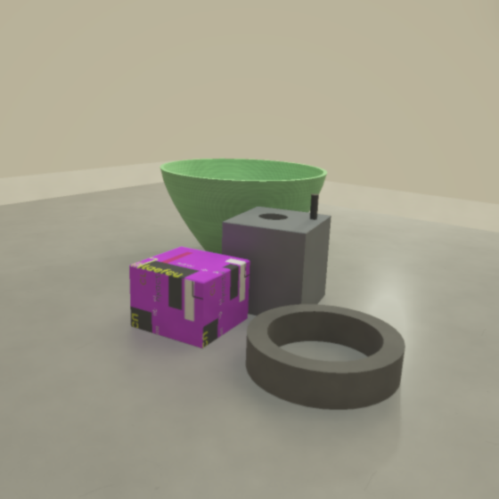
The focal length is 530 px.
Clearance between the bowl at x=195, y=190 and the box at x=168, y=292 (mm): 82 millimeters
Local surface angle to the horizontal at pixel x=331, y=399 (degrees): 90°
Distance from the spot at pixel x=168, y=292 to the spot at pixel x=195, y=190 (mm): 160 millimeters
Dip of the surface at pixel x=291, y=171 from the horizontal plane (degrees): 76°
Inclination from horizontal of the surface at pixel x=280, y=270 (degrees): 90°
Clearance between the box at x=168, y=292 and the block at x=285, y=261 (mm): 7 millimeters
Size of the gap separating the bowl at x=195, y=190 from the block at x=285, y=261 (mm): 15 millimeters
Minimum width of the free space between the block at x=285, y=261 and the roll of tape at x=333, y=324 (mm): 16 millimeters
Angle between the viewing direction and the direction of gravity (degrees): 74°
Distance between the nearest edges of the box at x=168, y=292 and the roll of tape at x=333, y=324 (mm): 29 millimeters
